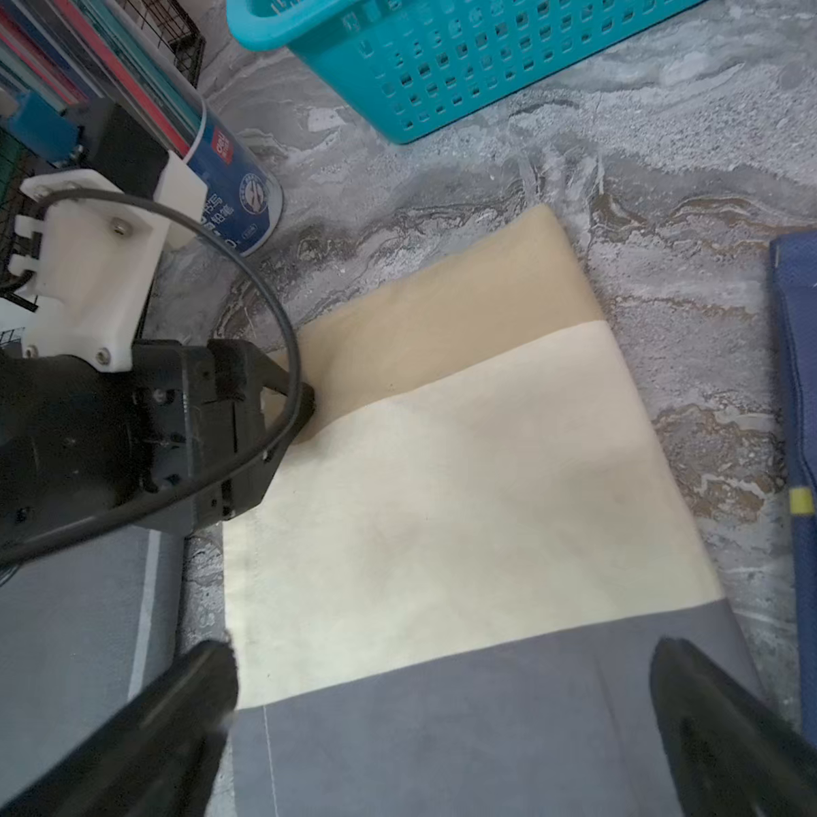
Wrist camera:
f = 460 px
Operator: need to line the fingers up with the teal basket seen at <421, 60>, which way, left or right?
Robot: Left.
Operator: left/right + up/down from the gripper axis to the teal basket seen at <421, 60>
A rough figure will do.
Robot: 2 cm to the left / 13 cm up.
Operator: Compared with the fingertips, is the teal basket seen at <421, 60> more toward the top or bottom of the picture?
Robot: Top.
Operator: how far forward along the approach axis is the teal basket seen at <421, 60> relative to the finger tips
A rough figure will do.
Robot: 24 cm.
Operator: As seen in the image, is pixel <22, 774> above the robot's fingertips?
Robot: No.
